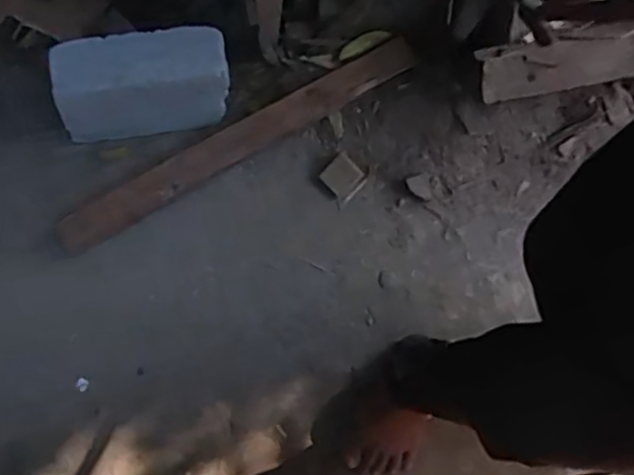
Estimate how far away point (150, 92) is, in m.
1.134
